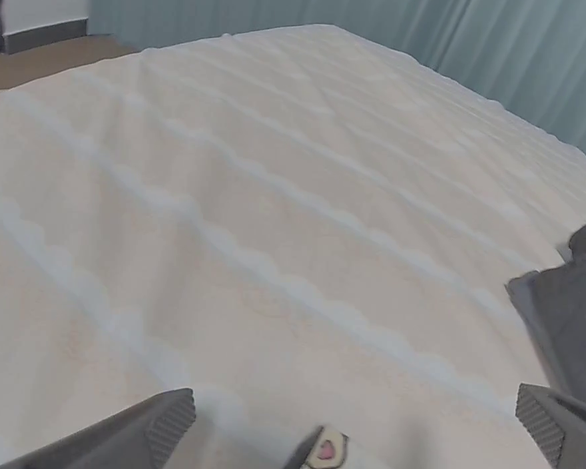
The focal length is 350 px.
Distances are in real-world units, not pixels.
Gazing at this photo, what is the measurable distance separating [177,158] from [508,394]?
266 millimetres

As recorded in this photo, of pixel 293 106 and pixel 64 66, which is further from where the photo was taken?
pixel 64 66

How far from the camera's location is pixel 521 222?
306 millimetres

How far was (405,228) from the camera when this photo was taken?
254mm

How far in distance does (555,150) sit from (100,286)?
0.841 metres

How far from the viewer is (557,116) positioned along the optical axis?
36.71 inches

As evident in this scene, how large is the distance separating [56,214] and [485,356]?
264mm

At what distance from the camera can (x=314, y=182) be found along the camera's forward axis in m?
0.268

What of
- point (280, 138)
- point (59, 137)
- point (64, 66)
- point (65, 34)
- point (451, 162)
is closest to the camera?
point (59, 137)

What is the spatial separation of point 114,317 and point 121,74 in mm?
292

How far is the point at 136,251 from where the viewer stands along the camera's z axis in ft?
0.591

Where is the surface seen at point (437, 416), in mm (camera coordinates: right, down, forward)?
(68, 90, 148)

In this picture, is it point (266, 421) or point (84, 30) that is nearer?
point (266, 421)

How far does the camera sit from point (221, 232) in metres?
0.206

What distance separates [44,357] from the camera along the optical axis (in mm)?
128

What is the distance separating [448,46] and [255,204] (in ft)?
3.599

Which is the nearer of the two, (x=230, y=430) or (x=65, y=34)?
(x=230, y=430)

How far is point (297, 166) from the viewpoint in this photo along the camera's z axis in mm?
280

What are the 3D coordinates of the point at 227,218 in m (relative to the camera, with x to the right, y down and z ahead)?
(-0.041, -0.010, 0.216)

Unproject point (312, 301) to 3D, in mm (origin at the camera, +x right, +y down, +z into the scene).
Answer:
(10, 36, 185)

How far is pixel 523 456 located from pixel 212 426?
153mm

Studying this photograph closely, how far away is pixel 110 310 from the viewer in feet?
0.498

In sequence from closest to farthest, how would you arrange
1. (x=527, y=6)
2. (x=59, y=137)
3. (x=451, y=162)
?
1. (x=59, y=137)
2. (x=451, y=162)
3. (x=527, y=6)
